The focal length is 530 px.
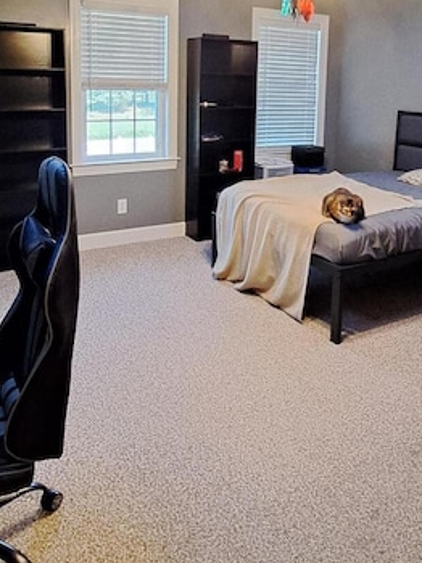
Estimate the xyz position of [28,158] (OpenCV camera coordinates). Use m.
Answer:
(-1.50, -1.05, 4.31)

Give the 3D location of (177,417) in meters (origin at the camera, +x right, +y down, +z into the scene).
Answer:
(-0.15, 0.58, 2.71)

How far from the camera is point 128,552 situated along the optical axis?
2051mm

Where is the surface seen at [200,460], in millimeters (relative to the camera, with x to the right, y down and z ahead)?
(-35, 688, 2454)

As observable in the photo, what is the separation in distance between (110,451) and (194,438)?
1.18 ft

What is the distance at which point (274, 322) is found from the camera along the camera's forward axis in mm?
3611

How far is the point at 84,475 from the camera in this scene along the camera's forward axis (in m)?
2.38

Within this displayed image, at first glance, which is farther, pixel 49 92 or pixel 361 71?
pixel 361 71

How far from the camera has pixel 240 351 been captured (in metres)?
3.26

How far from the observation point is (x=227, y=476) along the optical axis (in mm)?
2365

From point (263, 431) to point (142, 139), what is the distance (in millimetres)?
3175

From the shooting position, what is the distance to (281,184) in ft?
13.8

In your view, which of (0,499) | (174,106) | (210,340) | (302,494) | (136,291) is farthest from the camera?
(174,106)

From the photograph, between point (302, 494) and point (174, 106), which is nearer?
point (302, 494)

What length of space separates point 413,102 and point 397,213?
2.03 m

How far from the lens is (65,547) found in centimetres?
207

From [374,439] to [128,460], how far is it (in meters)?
1.07

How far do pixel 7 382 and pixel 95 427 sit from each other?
78cm

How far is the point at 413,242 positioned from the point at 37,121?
10.2 ft

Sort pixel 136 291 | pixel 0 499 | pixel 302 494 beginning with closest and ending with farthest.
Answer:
pixel 0 499
pixel 302 494
pixel 136 291

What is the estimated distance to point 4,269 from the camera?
4399 mm

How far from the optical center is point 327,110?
5.81m

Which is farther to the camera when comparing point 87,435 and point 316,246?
point 316,246
